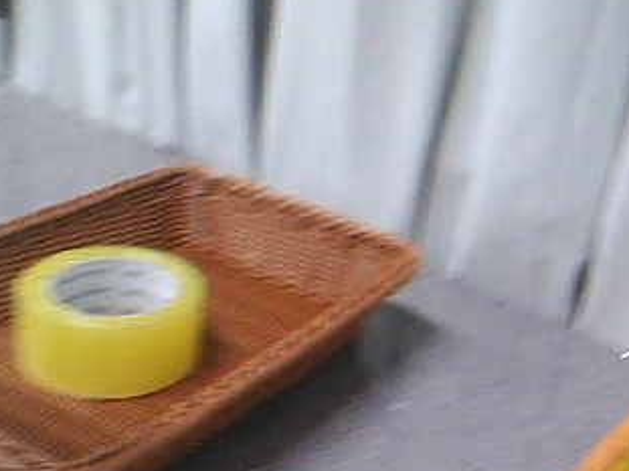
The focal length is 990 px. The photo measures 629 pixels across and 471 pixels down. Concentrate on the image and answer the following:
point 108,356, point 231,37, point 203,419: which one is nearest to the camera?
point 203,419

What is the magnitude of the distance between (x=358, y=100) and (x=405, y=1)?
9.1 cm

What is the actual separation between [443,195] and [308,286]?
150mm

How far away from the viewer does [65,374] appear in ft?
2.009

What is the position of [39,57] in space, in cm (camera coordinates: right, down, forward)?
(-27.8, -18.0, 107.1)

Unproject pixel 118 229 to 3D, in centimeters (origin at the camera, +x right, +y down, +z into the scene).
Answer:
(-14.4, -0.4, 75.8)

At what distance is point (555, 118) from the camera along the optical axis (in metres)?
0.700

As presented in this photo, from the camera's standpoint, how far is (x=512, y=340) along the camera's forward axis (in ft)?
2.417

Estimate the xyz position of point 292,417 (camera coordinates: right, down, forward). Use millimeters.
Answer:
(-14, 116, 630)

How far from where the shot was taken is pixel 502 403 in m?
0.662

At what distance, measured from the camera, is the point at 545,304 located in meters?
0.765

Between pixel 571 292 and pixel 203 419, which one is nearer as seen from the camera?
pixel 203 419

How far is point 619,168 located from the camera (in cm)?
68.8

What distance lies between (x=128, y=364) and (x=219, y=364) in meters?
0.070

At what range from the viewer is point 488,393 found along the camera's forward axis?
671 millimetres

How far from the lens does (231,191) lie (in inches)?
30.93

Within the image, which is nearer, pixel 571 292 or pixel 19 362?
pixel 19 362

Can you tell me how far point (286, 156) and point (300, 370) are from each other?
0.950 ft

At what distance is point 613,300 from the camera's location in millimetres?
726

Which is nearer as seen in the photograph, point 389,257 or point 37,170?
point 389,257

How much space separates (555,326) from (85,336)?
36.1 cm

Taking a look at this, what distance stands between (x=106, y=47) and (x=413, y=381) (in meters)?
0.495

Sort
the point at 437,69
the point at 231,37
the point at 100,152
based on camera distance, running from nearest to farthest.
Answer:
the point at 437,69
the point at 231,37
the point at 100,152
